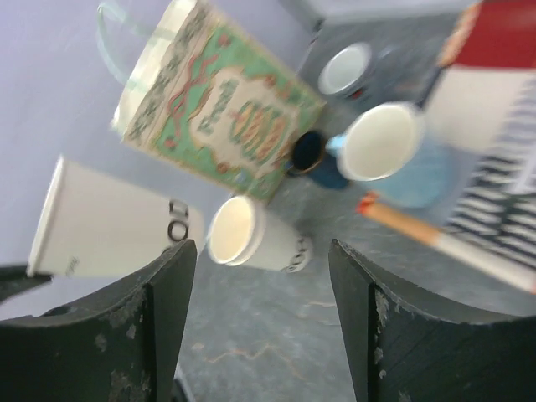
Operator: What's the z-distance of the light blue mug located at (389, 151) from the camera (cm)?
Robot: 31.1 cm
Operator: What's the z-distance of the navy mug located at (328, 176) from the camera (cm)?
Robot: 43.4 cm
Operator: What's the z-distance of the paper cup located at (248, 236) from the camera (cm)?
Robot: 38.7 cm
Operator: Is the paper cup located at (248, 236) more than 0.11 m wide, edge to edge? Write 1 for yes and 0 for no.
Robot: 0
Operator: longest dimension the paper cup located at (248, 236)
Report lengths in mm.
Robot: 140 mm
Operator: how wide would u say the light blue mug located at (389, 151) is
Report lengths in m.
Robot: 0.080 m
